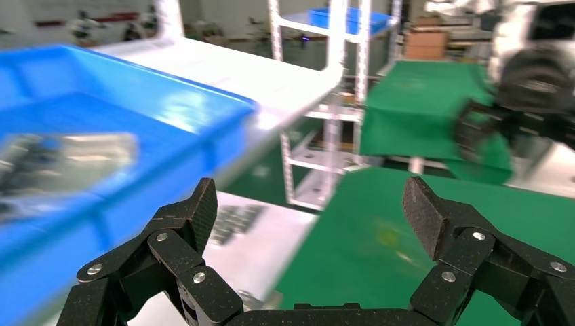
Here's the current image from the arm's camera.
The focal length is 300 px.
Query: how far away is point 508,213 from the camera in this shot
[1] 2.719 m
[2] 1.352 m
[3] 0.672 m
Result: [3]
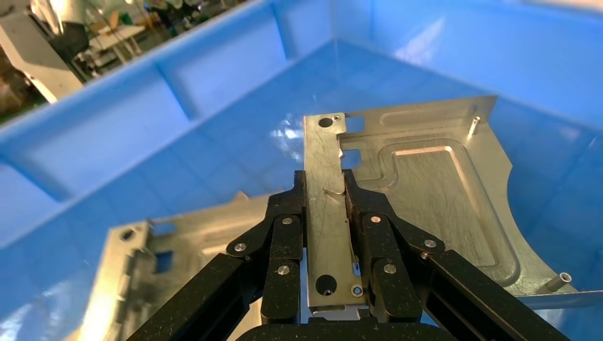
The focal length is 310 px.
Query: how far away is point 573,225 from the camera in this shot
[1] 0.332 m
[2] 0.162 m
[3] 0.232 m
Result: [3]
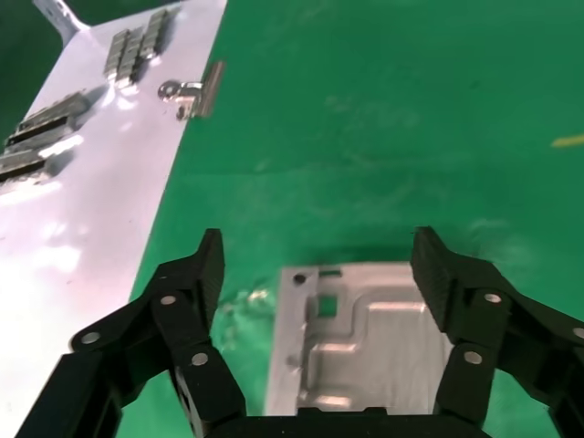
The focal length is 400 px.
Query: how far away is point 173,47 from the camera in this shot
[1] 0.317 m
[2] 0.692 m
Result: [2]
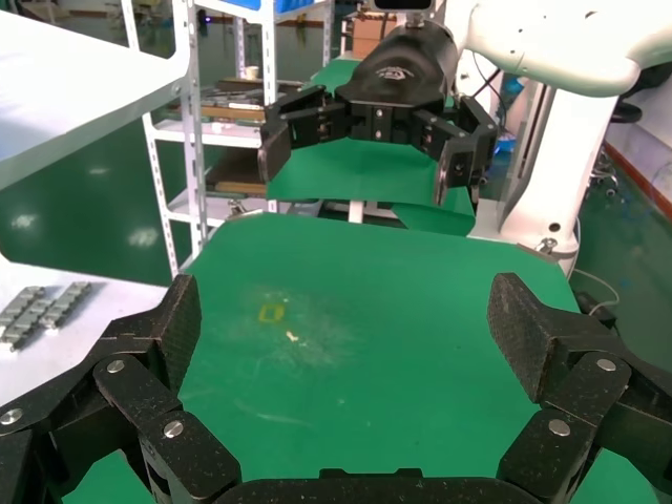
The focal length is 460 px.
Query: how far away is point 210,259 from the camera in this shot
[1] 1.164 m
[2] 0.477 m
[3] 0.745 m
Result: [3]
